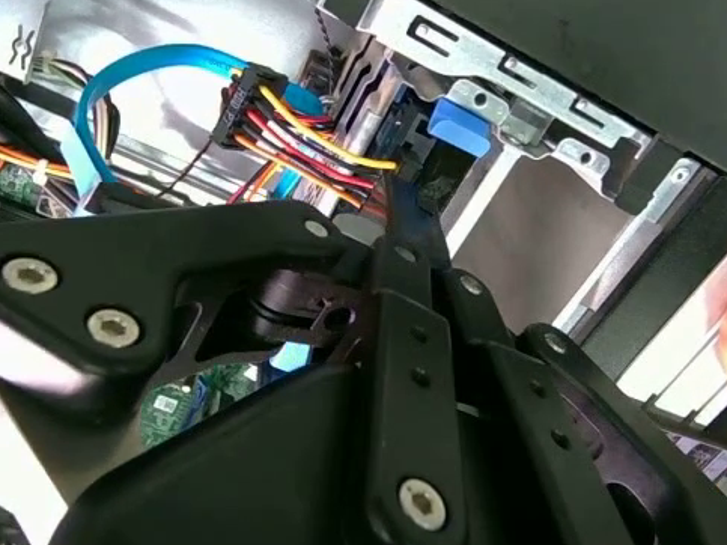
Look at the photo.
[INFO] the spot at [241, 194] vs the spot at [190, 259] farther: the spot at [241, 194]
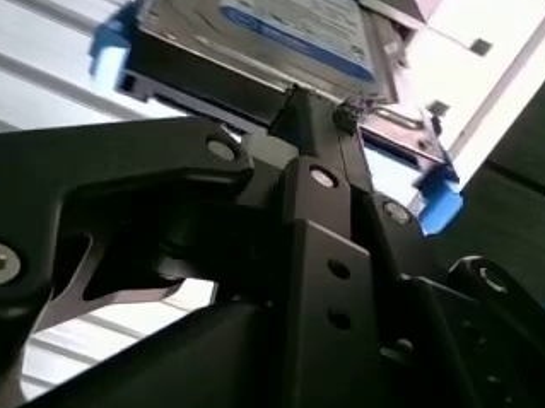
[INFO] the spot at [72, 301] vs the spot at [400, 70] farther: the spot at [400, 70]
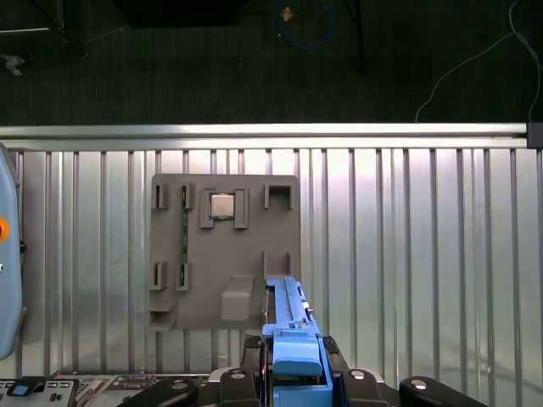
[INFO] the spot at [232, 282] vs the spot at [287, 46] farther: the spot at [287, 46]
